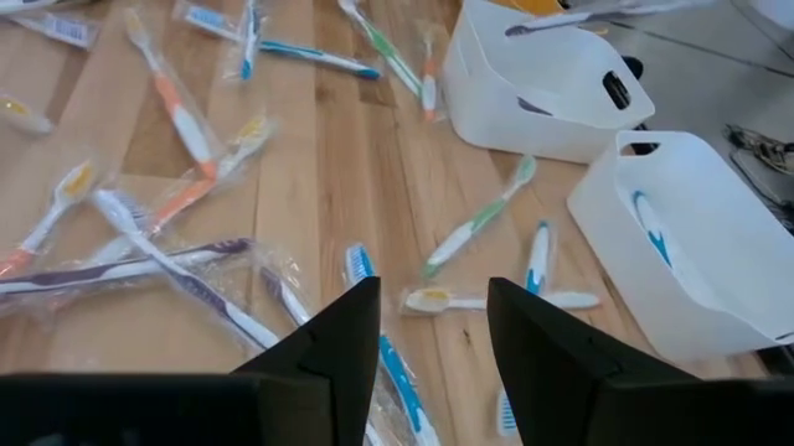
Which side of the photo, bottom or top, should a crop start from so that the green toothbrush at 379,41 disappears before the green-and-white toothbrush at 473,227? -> top
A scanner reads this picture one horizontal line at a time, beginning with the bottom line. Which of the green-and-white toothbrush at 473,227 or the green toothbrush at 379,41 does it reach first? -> the green-and-white toothbrush
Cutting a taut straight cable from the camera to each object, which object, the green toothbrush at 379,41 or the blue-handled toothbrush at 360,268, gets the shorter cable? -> the blue-handled toothbrush
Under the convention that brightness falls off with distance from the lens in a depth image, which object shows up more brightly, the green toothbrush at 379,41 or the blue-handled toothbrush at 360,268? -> the blue-handled toothbrush
